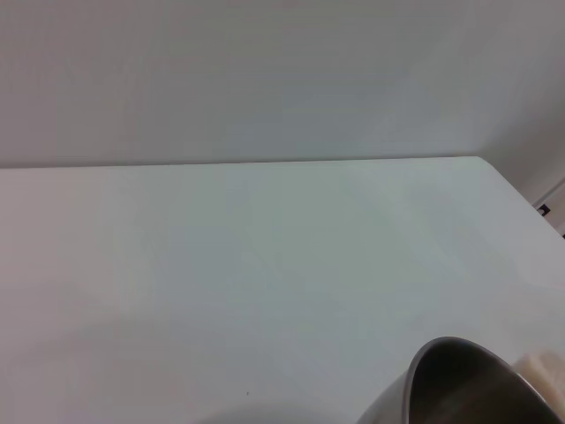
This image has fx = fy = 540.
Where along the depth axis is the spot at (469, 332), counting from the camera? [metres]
about 0.502 m
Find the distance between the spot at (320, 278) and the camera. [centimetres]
about 46.0 cm
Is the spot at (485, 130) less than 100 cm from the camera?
yes
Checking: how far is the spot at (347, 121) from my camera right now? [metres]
about 0.567 m
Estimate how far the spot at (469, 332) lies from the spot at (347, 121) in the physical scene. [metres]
about 0.241 m
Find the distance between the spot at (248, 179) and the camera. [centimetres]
about 51.5 cm
